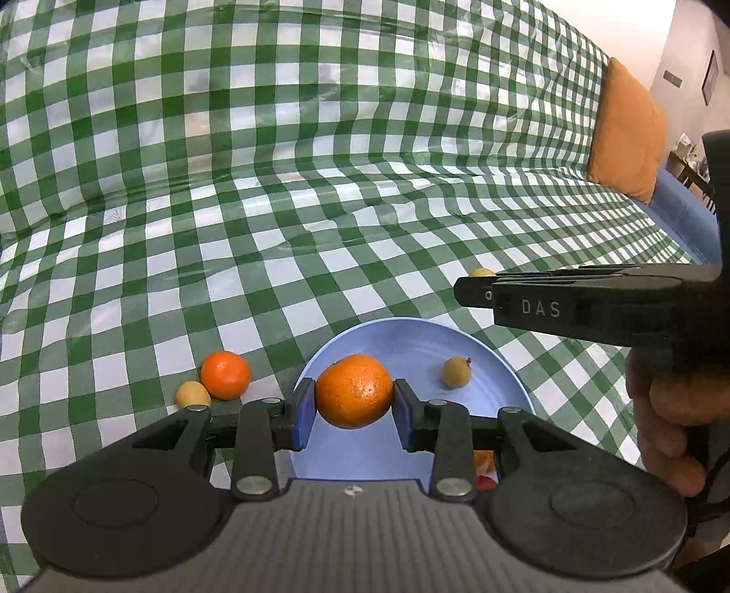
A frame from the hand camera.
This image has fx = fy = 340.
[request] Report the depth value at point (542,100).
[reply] Approximately 23.0 in.
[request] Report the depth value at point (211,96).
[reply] Approximately 13.4 in.
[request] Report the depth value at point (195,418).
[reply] Approximately 3.3 in.
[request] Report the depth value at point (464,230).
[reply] Approximately 17.4 in.
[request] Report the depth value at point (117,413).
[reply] Approximately 8.1 in.
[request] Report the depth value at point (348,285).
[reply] Approximately 13.3 in.
